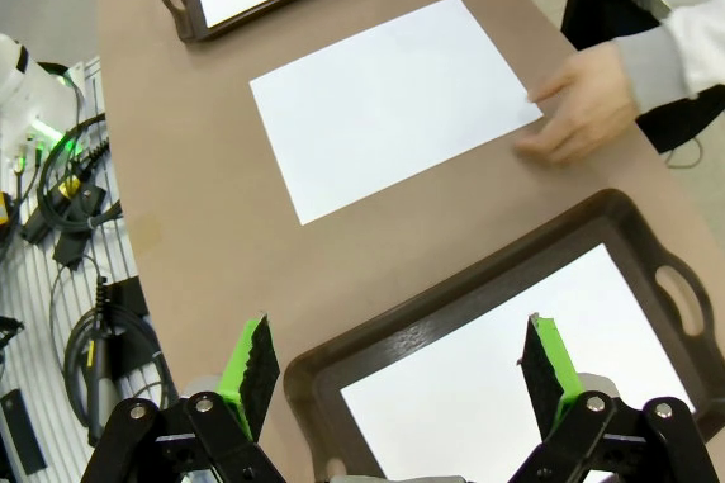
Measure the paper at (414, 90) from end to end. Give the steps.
Physical size ~ 29.4 cm
Edges: (275, 153), (498, 53)
Size in the image = sqrt((498 - 275)**2 + (153 - 53)**2) = 244 px
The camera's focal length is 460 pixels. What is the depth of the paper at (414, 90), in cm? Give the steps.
Depth = focal length * physical size / size in the image = 460 * 29.4 / 244 = 55.4 cm
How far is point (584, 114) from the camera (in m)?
0.408
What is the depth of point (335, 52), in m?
0.556
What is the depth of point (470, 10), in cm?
56.4
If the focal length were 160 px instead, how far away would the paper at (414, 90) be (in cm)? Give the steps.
Depth = focal length * physical size / size in the image = 160 * 29.4 / 244 = 19.3 cm
